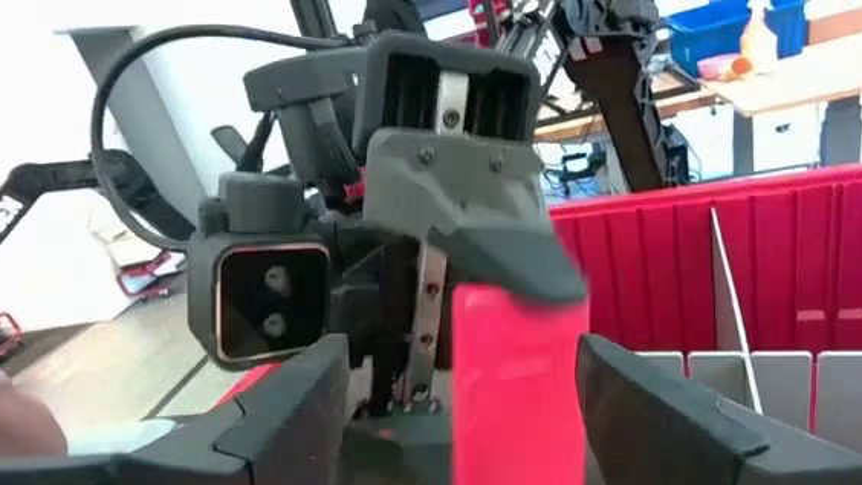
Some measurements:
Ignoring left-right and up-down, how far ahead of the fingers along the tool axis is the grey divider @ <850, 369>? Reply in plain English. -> The approach-axis offset between the TCP and the grey divider @ <850, 369> is 17.3 centimeters.
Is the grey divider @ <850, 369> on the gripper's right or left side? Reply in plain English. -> Aligning the TCP with the grey divider @ <850, 369> requires a shift to the right.
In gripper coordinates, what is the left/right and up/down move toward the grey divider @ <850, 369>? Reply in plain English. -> In gripper coordinates, pointing the fingers straight at the grey divider @ <850, 369> calls for a shift of 25.7 centimeters right and 10.8 centimeters down.
